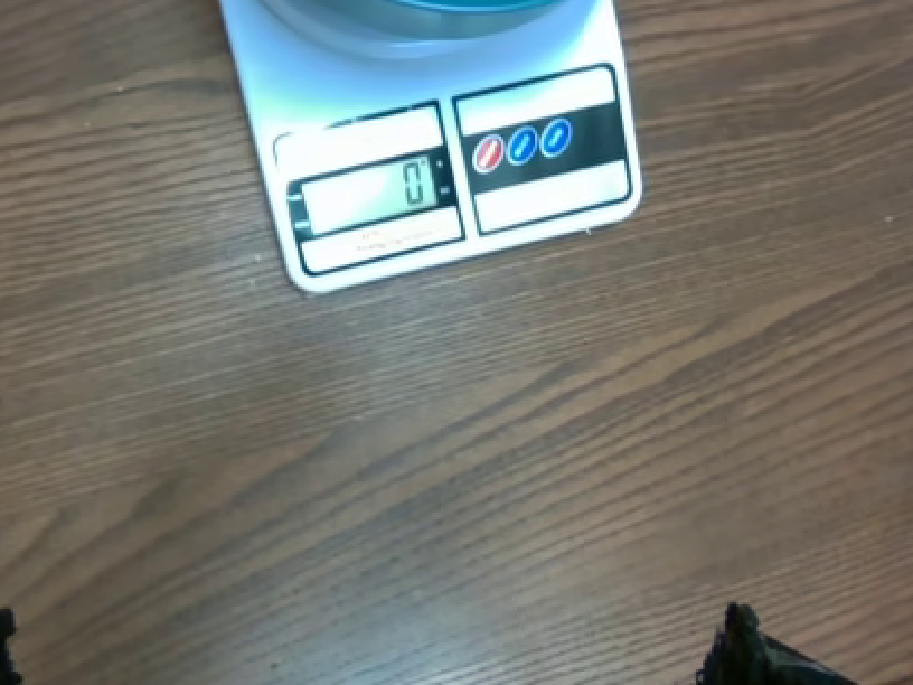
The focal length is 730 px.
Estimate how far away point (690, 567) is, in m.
0.337
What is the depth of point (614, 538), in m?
0.332
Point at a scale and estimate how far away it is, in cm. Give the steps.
Location: (441, 110)
Endpoints: (257, 150), (623, 65)
Size in pixels = √((623 - 257)² + (150 - 65)²) = 376 px
Real size ≈ 15.2 cm
Depth = focal length · real size / size in pixels = 730 · 15.2 / 376 = 29.5 cm
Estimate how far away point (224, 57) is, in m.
0.299
